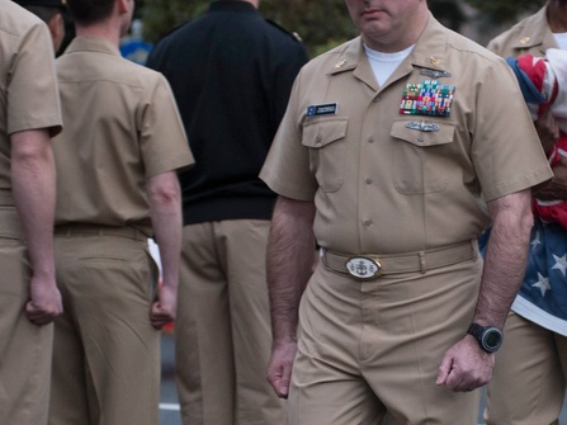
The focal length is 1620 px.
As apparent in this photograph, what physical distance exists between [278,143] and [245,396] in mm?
1969

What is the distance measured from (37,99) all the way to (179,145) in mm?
867

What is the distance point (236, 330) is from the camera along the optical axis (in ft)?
20.8

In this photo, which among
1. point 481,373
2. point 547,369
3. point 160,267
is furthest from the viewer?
point 160,267

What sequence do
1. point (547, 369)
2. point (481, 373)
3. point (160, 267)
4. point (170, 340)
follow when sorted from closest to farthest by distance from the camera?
point (481, 373)
point (547, 369)
point (160, 267)
point (170, 340)

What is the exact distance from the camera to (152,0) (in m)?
16.9

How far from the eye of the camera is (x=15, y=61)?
16.2ft

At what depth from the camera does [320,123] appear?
440 centimetres

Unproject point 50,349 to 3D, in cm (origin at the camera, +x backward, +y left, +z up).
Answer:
(-511, 73, -43)

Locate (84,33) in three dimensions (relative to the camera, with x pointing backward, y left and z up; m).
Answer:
(-5.83, 0.70, 0.63)

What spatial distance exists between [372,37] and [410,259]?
1.98 ft

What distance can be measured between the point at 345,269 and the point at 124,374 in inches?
61.1

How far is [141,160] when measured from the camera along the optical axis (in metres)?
5.69

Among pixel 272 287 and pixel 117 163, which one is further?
pixel 117 163

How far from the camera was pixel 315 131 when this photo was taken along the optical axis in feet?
14.5

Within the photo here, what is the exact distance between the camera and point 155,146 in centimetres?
565

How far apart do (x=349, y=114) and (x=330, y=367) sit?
67 cm

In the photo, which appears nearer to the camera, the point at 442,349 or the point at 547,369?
the point at 442,349

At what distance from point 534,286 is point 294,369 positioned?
0.90 m

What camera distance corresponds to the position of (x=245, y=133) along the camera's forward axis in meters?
6.34

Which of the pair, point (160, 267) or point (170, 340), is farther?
point (170, 340)

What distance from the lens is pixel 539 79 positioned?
186 inches

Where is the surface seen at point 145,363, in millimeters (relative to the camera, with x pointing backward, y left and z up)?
(-5685, 483, -528)
